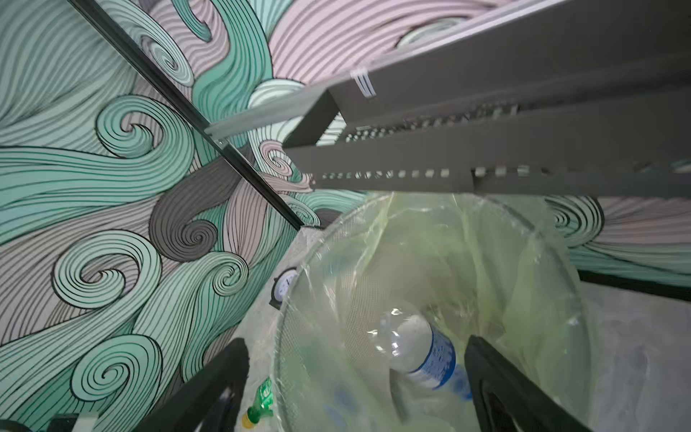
Estimate the camera's range to point column 376, row 31. -> Around 28.7 centimeters.
Compared with point column 147, row 152, is point column 636, row 327 farther from the camera? -> No.
Quick one: depth of point column 176, row 248? -> Around 63.3 centimeters.
Camera-to-point column 348, row 185 range? -> Around 26.2 centimeters.
Is point column 76, row 83 or point column 509, row 44 the nearer one? -> Point column 509, row 44.
How far off is point column 348, row 185 from point column 176, row 248? -> Around 60.1 centimeters.
